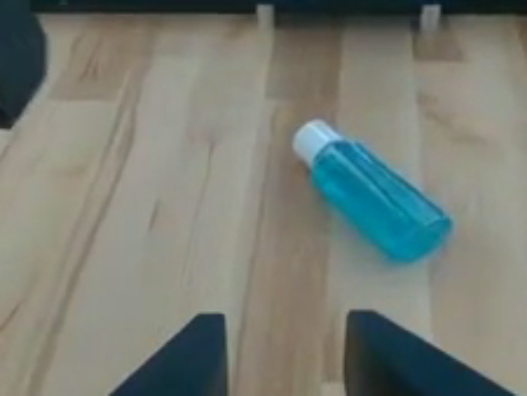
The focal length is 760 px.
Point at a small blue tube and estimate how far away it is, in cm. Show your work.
Location: (375, 200)
Endpoints: (345, 215), (387, 168)
Apparent span = sqrt((387 - 345)**2 + (215 - 168)**2) = 63 px
Actual span ~ 3.0 cm
Distance = focal length * actual span / apparent span = 760 * 3.0 / 63 = 36.2 cm
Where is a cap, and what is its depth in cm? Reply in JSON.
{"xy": [315, 137], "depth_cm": 38.1}
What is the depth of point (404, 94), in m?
0.44
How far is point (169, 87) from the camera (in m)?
0.46
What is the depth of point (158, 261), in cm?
35.3
